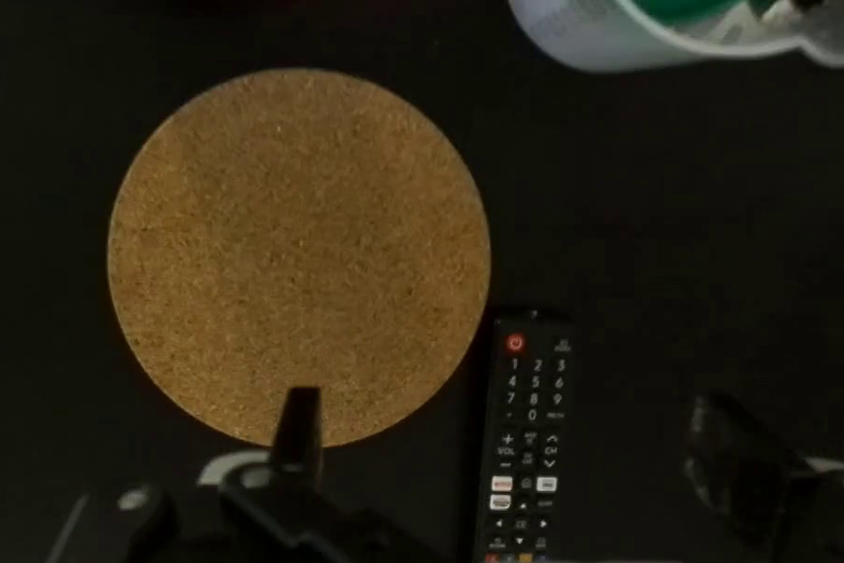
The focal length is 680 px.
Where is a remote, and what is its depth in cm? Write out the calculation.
Location: (529, 448)
Opposite edges: (483, 438), (560, 446)
Size in pixels = √((560 - 483)² + (446 - 438)²) = 77 px
True size ≈ 4.0 cm
Depth = focal length · true size / size in pixels = 680 · 4.0 / 77 = 35.3 cm
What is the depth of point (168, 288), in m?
0.323
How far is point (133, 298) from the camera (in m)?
0.322
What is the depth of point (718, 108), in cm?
34.3
